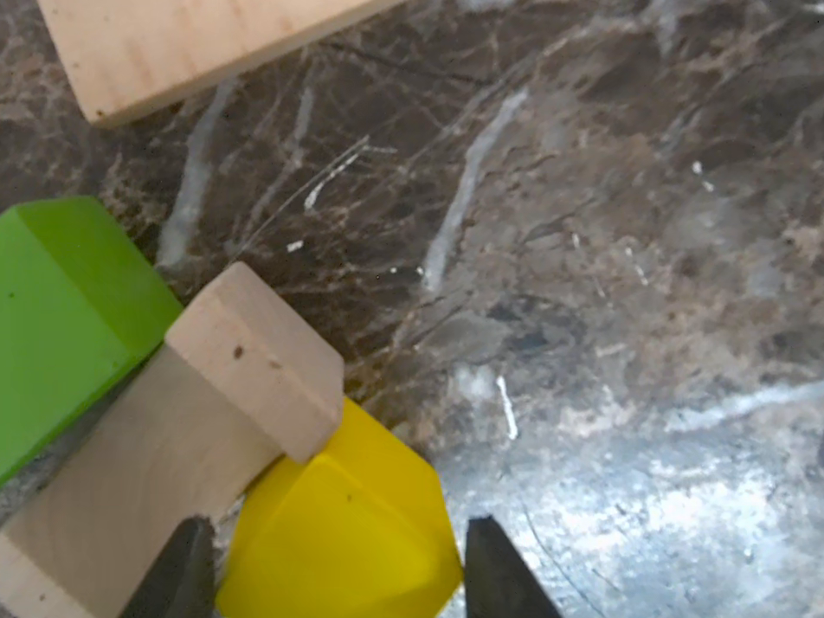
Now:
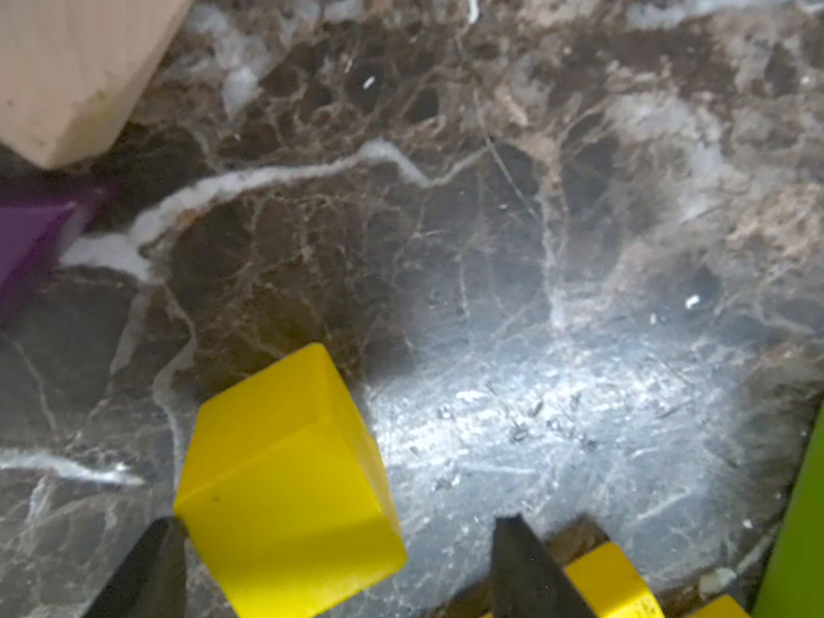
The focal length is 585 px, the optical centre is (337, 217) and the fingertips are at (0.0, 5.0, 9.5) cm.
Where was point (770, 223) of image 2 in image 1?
out of view
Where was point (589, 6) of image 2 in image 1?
[624, 415]
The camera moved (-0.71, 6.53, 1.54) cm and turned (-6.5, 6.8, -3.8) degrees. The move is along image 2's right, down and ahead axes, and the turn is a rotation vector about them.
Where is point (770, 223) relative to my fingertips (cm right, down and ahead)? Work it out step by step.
In image 1: out of view, so can't triangulate
Estimated depth ≈ 12.5 cm
Right of the camera = (x - centre x) × depth / focal length = (770 - 337) × 12.5 / 585 = 9.3 cm
Down from the camera = (y - centre y) × depth / focal length = (223 - 217) × 12.5 / 585 = 0.1 cm
From the fingertips = (right, down, depth) - fingertips = (9.3, 0.1, 12.5) - (0.0, 5.0, 9.5) = (9.3, -4.9, 3.0) cm
Between the fingers? no
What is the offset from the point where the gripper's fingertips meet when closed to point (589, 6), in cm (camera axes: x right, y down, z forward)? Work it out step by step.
In image 1: (624, 415)
Lens distortion: small
With the camera's turn undone = (624, 415) rotated by (6.5, -6.8, 3.8) degrees = (524, 351)
Disparity in y = 351 - 6 = 345 px
Pixels from centre = 351 - 217 = 134 px
Depth = (focal length × move down - pixels from centre × move ahead) / disparity = (585 × 6.53 - 134 × 1.54) / 345 = (3820.05 - 206.36) / 345 = 3613.69 / 345 = 10.5 cm
Right of the camera ≈ 4.5 cm
Down from the camera ≈ -3.6 cm
From the fingertips = (right, down, depth) - fingertips = (4.5, -3.6, 10.5) - (0.0, 5.0, 9.5) = (4.5, -8.6, 1.0) cm
Between the fingers? no
